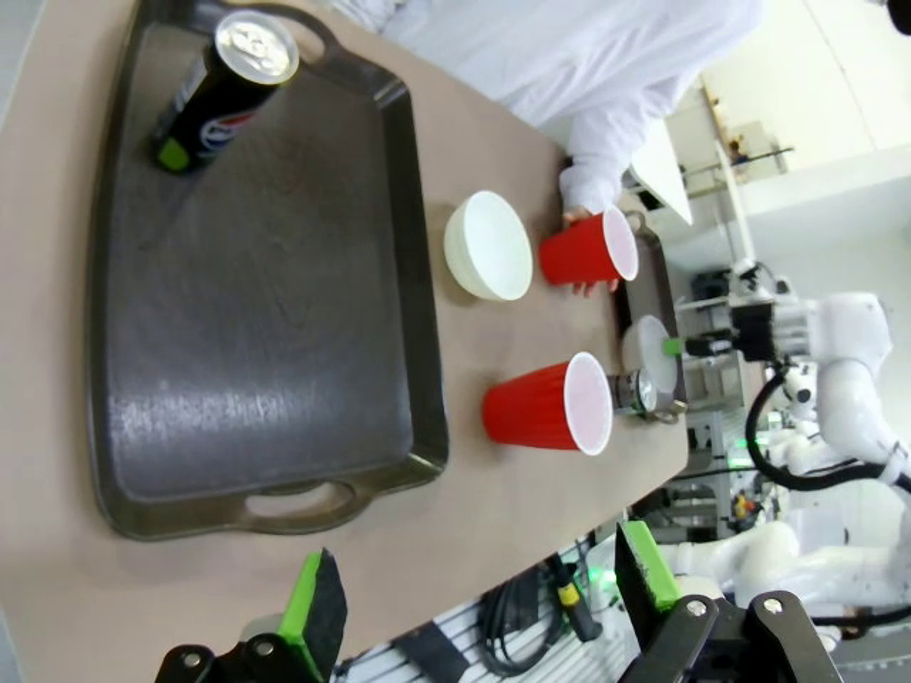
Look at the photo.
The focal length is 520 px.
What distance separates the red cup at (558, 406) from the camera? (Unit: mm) 452
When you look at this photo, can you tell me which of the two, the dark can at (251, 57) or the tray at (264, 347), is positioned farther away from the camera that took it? tray
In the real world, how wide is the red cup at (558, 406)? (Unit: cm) 7.7
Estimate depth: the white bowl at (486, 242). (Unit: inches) 19.3
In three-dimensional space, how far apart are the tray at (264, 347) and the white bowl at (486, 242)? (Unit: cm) 24.4
